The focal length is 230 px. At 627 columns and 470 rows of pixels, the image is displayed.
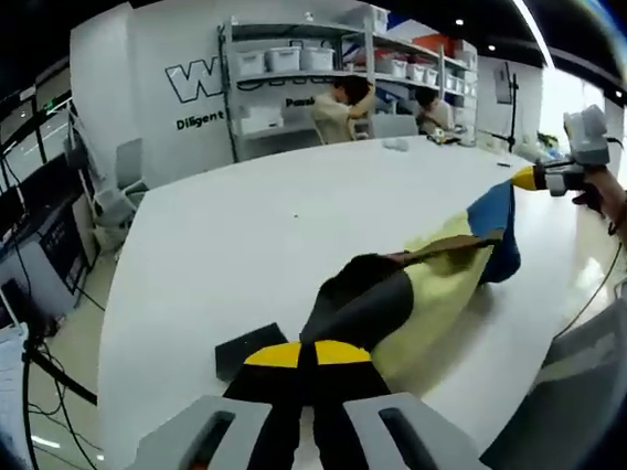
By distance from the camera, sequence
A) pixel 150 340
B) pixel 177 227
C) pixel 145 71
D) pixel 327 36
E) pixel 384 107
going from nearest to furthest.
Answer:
pixel 150 340 < pixel 177 227 < pixel 145 71 < pixel 327 36 < pixel 384 107

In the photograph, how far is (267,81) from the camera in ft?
7.34

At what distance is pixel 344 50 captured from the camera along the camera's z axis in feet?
7.88

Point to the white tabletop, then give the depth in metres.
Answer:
(266, 224), 0.546 metres

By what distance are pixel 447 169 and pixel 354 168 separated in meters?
0.41

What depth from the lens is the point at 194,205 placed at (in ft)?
2.18

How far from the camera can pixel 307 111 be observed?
7.807 feet

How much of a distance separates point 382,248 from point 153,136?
254.4 cm

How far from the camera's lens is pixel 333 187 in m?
0.71

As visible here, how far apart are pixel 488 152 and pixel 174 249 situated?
69.65 inches

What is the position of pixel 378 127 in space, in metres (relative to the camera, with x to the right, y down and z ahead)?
(0.412, -0.676, 1.330)

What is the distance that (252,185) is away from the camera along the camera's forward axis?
29.63 inches

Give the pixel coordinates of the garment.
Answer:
(432, 286)

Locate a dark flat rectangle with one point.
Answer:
[247,349]

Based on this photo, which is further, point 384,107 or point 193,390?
point 384,107

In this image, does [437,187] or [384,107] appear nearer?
[437,187]

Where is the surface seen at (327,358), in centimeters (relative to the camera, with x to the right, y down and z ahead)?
(0.6, 5.1, 8.7)

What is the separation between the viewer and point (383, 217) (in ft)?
1.79

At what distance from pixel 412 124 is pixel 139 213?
1.69 metres

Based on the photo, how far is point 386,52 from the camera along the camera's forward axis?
8.545 ft
